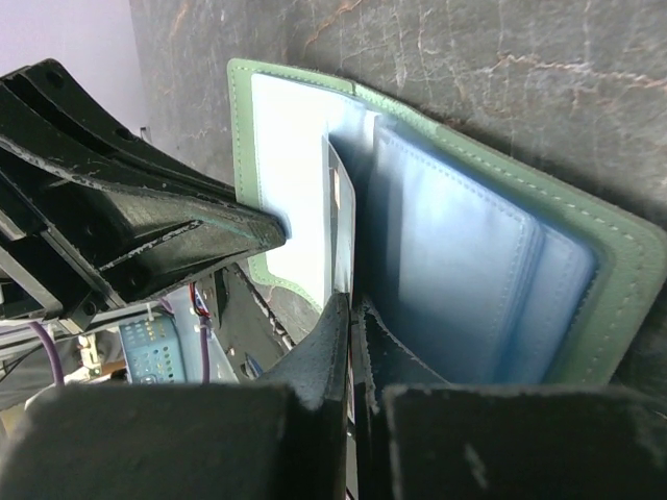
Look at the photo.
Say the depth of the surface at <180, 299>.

~648 millimeters

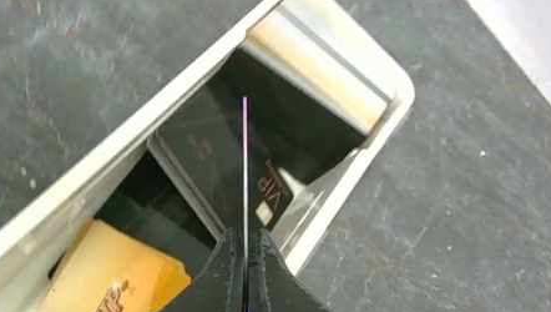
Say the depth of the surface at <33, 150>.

~259 millimeters

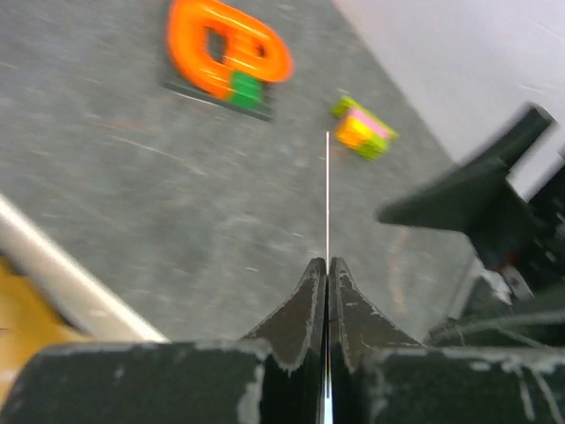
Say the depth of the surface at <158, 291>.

~349 millimeters

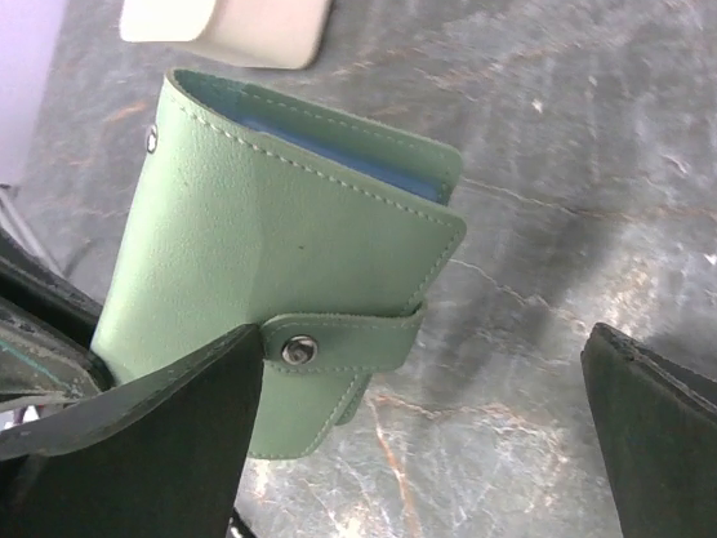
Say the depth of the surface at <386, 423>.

~220 millimeters

